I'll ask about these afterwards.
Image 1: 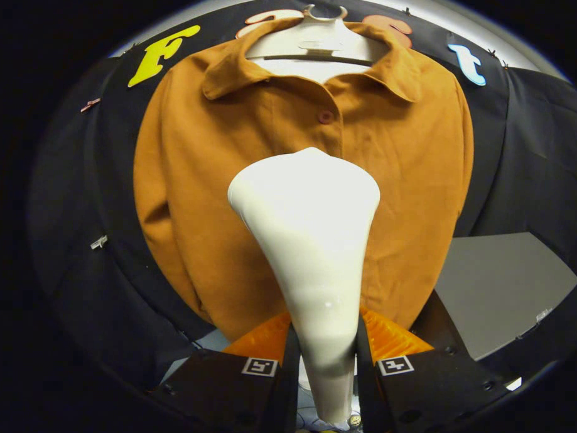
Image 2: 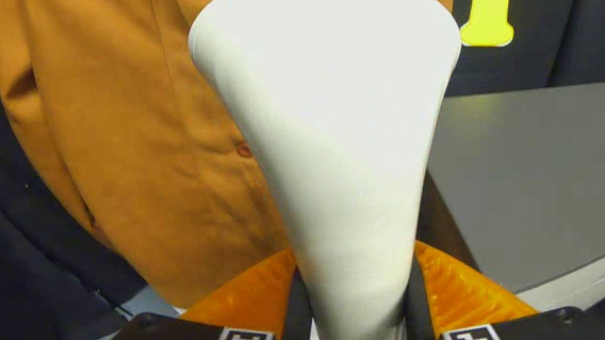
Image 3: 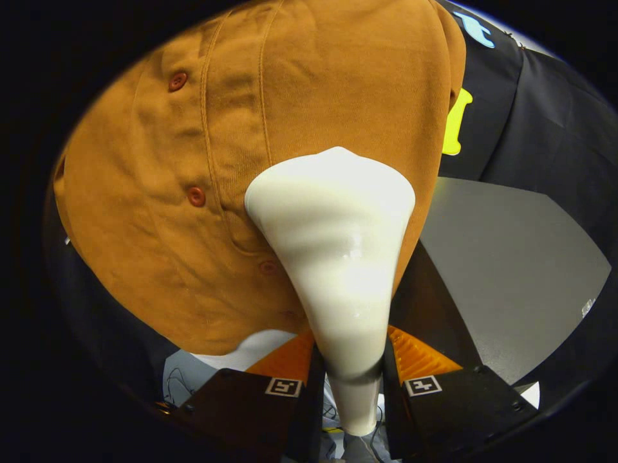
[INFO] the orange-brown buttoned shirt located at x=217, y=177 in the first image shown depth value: 192 mm
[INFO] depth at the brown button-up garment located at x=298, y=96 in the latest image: 99 mm
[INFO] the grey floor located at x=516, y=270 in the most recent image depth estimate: 129 mm
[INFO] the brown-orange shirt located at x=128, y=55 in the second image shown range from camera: 241 mm
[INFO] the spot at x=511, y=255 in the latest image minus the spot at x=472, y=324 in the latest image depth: 46 mm
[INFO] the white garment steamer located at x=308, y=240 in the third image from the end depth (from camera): 98 mm
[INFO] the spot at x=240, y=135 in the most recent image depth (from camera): 109 mm
